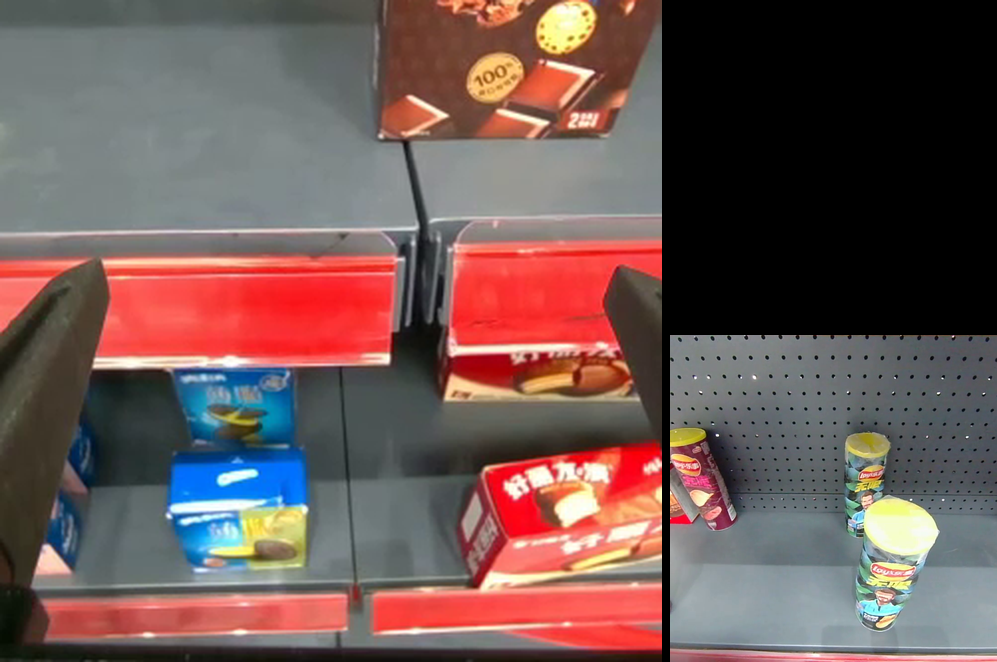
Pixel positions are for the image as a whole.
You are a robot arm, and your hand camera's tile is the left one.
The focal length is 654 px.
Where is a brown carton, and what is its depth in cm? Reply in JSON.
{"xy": [527, 36], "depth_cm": 21.6}
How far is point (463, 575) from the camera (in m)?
0.548
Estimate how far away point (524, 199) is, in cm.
22.8
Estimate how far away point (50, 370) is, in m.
0.095
